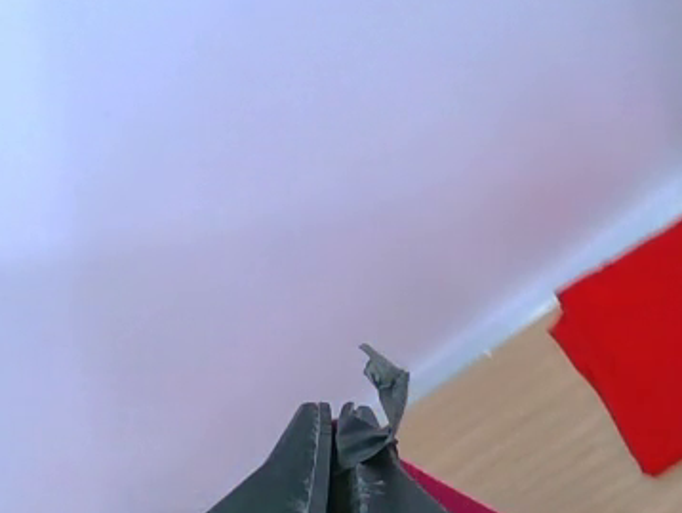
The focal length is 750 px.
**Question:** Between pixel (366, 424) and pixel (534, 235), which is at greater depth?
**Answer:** Of pixel (366, 424) and pixel (534, 235), the one with the larger depth is pixel (534, 235).

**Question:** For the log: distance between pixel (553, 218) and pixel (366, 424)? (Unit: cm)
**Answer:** The real-world distance between pixel (553, 218) and pixel (366, 424) is approximately 64.5 centimetres.

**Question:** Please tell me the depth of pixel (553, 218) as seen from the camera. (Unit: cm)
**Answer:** The scene depth at pixel (553, 218) is 73.8 centimetres.

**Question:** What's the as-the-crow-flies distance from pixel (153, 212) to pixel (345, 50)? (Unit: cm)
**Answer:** Pixel (153, 212) and pixel (345, 50) sit about 20.5 centimetres from each other.

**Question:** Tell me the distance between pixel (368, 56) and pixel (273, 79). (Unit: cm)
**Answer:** Straight-line distance, pixel (368, 56) to pixel (273, 79): 7.5 centimetres.

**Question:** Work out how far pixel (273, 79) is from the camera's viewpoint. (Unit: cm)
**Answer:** Seen from the camera, pixel (273, 79) lies at a depth of 58.5 centimetres.

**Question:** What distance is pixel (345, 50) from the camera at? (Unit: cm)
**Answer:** Pixel (345, 50) is at a depth of 58.5 centimetres.

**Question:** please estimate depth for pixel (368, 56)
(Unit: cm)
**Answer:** In this image, the depth of pixel (368, 56) is roughly 59.1 centimetres.

